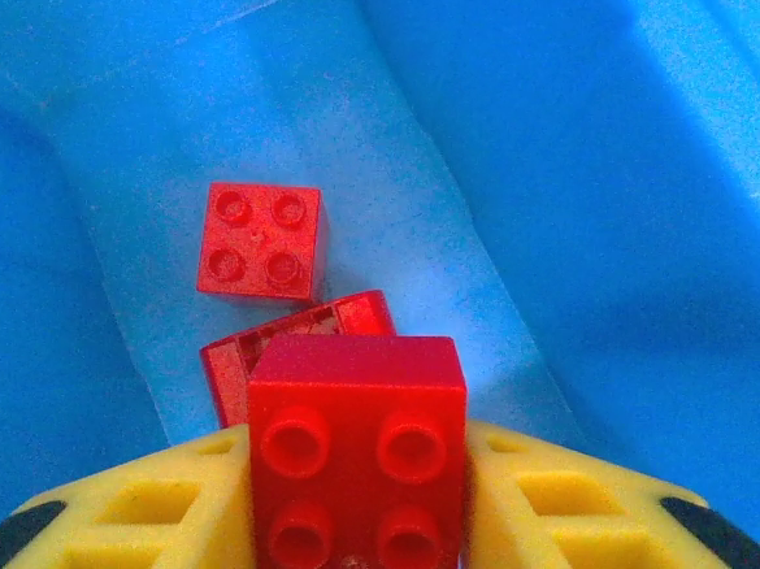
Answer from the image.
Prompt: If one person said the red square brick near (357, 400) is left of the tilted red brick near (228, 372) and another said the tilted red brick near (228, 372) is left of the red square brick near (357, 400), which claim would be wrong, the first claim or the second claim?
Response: the first claim

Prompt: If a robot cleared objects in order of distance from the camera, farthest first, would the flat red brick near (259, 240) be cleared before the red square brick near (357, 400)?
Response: yes

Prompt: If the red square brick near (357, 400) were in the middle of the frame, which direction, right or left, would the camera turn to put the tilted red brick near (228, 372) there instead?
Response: left

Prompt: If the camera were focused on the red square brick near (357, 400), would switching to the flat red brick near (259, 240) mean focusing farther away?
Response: yes

